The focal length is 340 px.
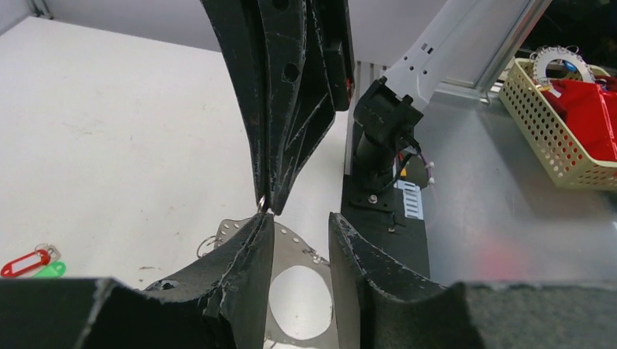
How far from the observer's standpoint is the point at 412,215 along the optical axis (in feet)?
1.693

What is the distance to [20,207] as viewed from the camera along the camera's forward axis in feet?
1.422

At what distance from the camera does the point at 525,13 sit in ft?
2.000

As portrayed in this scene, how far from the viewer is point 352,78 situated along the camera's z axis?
21.4 centimetres

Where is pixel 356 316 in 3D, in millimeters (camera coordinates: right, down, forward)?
(10, 28, 68)

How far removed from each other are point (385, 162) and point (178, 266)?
32.6cm

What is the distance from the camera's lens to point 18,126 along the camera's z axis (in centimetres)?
51.5

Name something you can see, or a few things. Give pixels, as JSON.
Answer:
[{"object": "keyring", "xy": [262, 203]}]

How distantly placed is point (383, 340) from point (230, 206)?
0.442 m

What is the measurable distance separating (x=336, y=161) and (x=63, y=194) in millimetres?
397

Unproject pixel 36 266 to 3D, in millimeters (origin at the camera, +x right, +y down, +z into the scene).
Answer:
(-317, 107, 387)

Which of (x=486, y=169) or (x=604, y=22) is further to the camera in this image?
(x=604, y=22)

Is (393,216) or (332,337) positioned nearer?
(332,337)

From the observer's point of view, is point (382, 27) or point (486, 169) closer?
point (486, 169)

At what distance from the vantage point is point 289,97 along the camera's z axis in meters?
0.178

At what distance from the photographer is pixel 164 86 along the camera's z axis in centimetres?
62.0

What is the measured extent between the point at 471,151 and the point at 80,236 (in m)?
0.628

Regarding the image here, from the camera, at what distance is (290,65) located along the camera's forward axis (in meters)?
0.173
